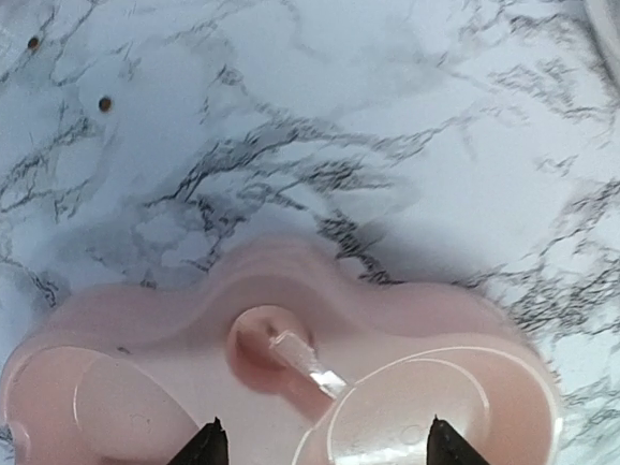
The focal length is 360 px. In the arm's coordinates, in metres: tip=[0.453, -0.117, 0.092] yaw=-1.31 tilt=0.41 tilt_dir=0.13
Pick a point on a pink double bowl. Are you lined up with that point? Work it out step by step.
Pink double bowl: pixel (327, 372)
Where the gripper would land: (321, 389)
Gap right in the image: about 0.002 m
Gap up in the image: about 0.008 m
Image right, in the arm's axes = (cos(yaw), sin(yaw)) = (cos(-1.31), sin(-1.31)) = (0.258, -0.966)
Image up, in the arm's axes = (-sin(yaw), cos(yaw)) = (0.966, 0.258)
Move = gap right * image right + gap up * image up = 0.002 * (0.258, -0.966) + 0.008 * (0.966, 0.258) = (0.008, 0.000) m
New position = tip + move = (0.453, -0.117) + (0.008, 0.000) = (0.461, -0.117) m
Distance to move = sqrt(0.008^2 + 0.000^2) = 0.008 m
Lined up (within 0.02 m)? 0.008 < 0.02, so yes
